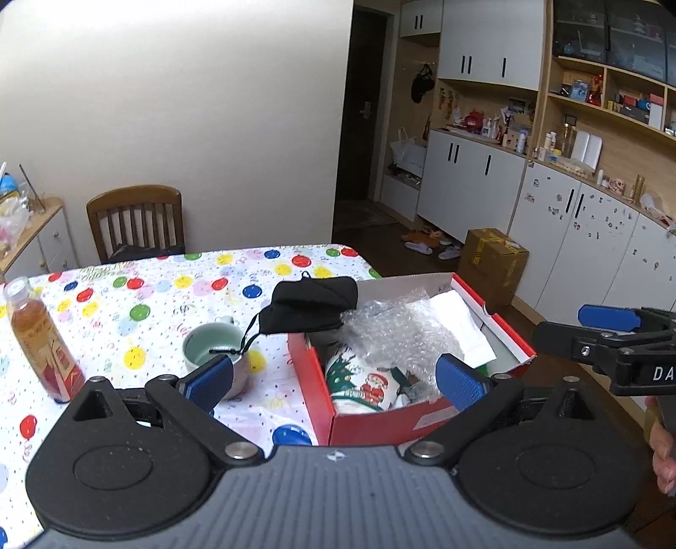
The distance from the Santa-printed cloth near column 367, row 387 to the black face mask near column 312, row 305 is 11.1 cm.
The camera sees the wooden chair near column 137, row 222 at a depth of 112.0 cm.
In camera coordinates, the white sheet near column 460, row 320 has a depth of 39.0 cm.
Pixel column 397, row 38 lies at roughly 229.3 cm from the camera.
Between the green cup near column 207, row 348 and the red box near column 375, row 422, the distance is 24.4 cm.
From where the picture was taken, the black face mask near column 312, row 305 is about 36.0 cm away.
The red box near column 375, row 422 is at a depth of 27.3 cm.
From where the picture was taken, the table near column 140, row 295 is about 52.7 cm away.
